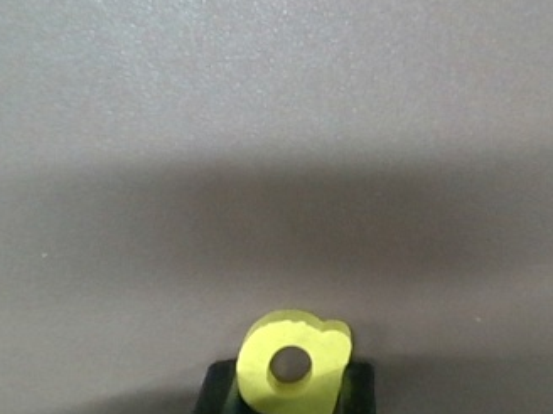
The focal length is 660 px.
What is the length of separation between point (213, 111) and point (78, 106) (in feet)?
0.102

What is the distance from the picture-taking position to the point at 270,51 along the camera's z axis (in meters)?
0.151

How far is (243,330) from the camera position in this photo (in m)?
0.161

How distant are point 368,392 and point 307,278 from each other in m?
0.030

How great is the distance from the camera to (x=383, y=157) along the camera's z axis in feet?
0.505

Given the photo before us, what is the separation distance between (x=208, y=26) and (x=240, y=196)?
0.132ft

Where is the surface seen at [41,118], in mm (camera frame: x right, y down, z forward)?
(-54, -21, 154)

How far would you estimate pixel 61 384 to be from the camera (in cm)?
16.4

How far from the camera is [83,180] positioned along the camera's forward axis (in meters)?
0.156

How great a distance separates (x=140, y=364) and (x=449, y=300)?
0.076m

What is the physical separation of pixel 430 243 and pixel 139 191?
0.071m

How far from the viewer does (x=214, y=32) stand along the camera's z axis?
150mm

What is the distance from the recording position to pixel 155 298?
160 millimetres

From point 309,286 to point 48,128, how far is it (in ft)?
0.234

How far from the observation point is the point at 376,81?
0.497 ft

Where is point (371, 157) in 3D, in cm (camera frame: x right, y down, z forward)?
(2.3, -1.2, 15.4)

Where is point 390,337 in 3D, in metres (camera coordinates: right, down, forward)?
(0.028, 0.032, 0.161)

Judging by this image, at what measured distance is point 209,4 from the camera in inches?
5.88
